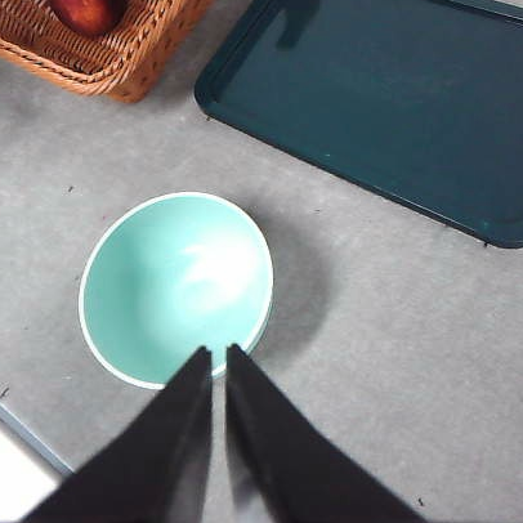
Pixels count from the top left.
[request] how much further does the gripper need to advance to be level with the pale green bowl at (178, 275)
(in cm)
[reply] Roughly 25.7 cm ahead of the tips.
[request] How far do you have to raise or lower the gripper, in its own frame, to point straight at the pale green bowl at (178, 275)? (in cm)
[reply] Move 10.5 cm down.
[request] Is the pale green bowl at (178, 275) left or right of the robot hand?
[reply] Confirmed: left.
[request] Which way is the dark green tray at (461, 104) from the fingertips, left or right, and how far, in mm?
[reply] Looks like 162 mm right.
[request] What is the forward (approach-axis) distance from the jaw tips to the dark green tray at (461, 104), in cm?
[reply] Close to 28.4 cm.
